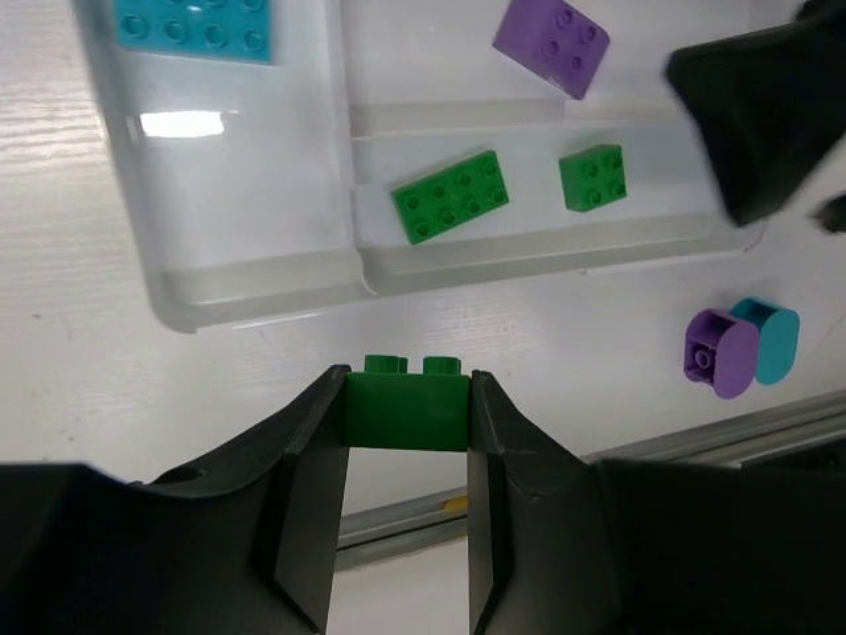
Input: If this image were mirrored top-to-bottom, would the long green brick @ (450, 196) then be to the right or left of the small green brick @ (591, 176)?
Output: left
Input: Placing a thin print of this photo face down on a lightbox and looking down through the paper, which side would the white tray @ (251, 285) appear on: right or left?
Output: right
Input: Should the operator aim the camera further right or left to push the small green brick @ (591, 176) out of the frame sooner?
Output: left
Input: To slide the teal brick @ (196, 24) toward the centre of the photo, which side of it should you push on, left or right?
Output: left
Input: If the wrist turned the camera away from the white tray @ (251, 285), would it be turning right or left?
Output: right
